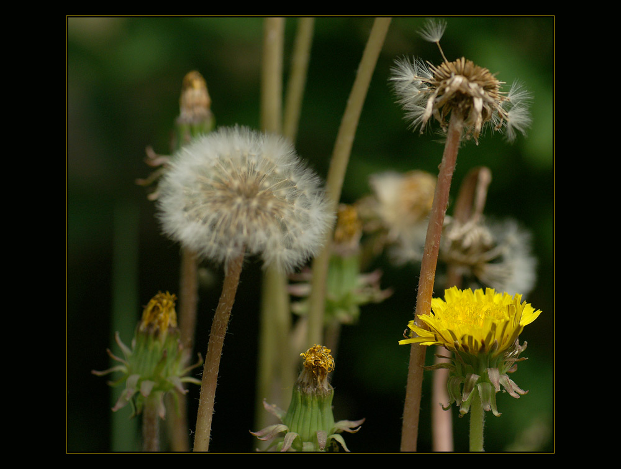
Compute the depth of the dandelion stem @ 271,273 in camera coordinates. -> 10.9 inches
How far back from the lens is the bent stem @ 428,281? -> 7.9 inches
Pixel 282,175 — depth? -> 8.4 inches
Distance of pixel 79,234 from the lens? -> 14.3 inches
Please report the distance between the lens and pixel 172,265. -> 13.5 inches
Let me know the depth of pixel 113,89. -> 14.9 inches
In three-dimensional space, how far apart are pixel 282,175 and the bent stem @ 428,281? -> 1.7 inches
